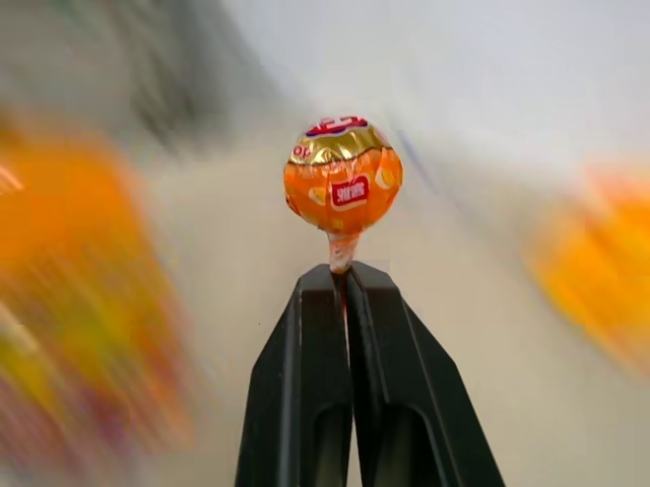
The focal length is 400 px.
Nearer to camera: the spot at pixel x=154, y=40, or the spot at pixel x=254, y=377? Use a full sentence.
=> Of the spot at pixel x=154, y=40 and the spot at pixel x=254, y=377, the lower depth value goes to the spot at pixel x=254, y=377.
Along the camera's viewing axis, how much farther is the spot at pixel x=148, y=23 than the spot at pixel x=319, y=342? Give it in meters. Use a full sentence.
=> Subtracting the depth of the spot at pixel x=319, y=342 from that of the spot at pixel x=148, y=23 gives 0.759m.
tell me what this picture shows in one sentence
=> a black gripper holds a lollipop in an orange, gold and red wrapper, with blurry orange and yellow shapes on either side of a pale background.
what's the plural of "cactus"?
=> cacti or cactuses
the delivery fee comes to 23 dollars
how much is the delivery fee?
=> 23 dollars
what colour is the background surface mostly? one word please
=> beige
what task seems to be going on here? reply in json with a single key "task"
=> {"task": "holding a wrapped lollipop in the gripper"}
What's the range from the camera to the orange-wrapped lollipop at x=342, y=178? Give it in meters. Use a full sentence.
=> From the lens, the orange-wrapped lollipop at x=342, y=178 is about 0.083m away.
